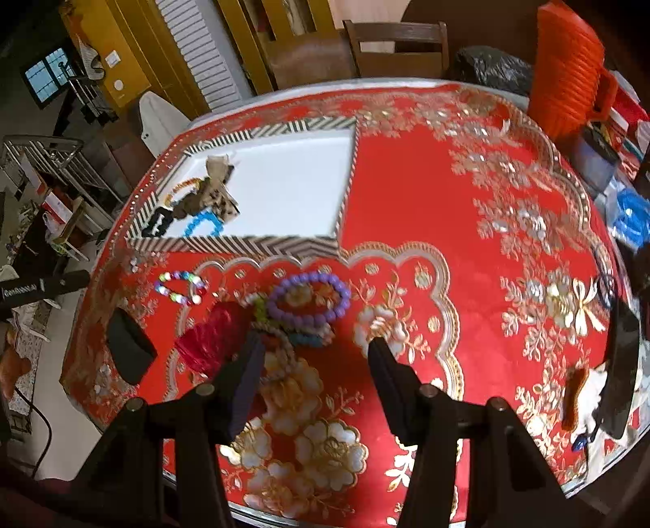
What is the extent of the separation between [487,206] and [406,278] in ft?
0.482

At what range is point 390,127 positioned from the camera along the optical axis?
1.114ft

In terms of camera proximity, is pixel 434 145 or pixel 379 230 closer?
pixel 379 230

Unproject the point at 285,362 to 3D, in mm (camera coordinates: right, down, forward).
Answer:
(-24, 72, 203)

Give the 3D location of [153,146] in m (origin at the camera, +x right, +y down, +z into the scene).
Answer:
(-0.718, -0.591, 0.830)

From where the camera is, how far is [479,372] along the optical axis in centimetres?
15.9

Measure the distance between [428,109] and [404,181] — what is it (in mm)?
243

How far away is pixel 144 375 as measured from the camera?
0.738ft

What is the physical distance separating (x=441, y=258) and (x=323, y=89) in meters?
0.528

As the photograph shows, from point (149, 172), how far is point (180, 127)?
54.3cm

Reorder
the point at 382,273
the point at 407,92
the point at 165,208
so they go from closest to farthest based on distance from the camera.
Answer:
the point at 382,273 < the point at 165,208 < the point at 407,92

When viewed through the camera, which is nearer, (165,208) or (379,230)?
(379,230)

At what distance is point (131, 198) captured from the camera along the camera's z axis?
0.448 m

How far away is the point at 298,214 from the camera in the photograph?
0.279 meters

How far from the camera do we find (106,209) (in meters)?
1.730

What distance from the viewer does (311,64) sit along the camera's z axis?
2.454 ft

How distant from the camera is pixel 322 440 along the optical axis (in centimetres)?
16.5

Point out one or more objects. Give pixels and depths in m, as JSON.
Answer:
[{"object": "desk", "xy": [406, 195], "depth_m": 0.261}, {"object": "striped tray", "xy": [244, 244], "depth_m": 0.245}]
